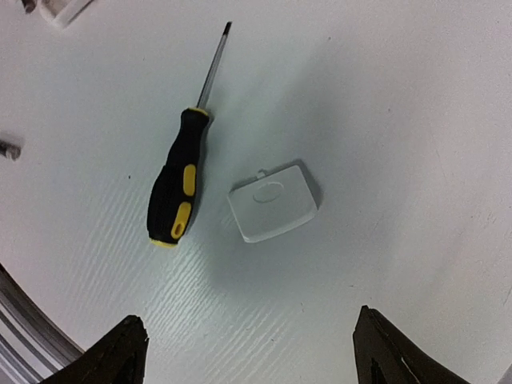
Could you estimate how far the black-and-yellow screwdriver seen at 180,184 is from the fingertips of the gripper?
8.9 centimetres

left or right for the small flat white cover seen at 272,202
Right

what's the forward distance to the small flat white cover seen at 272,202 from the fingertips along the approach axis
8.7 centimetres

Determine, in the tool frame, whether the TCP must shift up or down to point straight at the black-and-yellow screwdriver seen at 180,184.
Up

